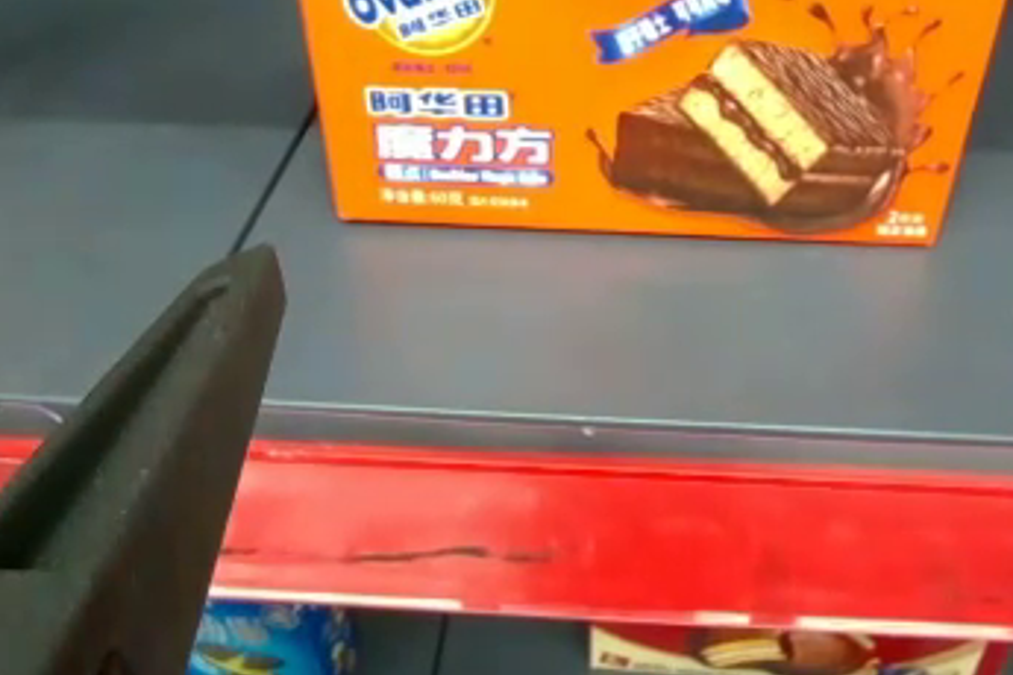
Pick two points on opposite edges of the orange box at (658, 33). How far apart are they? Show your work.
Real span ≈ 16.5 cm
Endpoints: (307, 23), (991, 44)
Apparent span = sqrt((991 - 307)^2 + (44 - 23)^2) = 684 px
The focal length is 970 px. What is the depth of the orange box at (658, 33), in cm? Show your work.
Distance from the camera = focal length * real span / apparent span = 970 * 16.5 / 684 = 23.4 cm
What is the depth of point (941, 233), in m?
0.277
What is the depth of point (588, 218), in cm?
26.5
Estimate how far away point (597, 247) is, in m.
0.265
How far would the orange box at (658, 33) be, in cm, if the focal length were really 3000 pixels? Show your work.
Distance from the camera = focal length * real span / apparent span = 3000 * 16.5 / 684 = 72.4 cm
